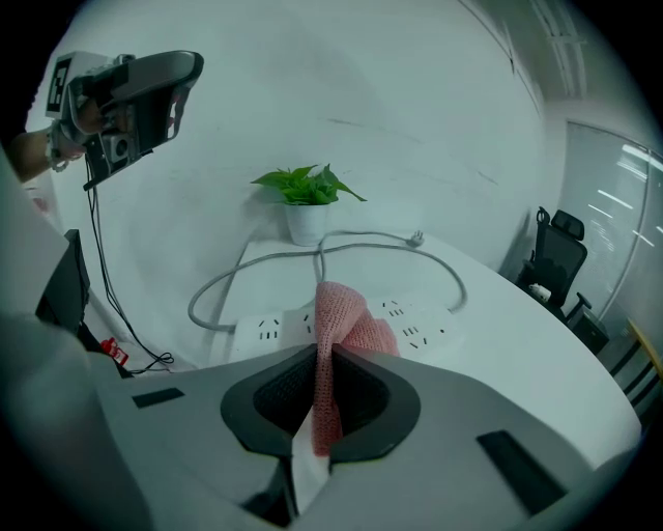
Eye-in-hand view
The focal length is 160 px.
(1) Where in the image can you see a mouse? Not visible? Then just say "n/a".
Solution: n/a
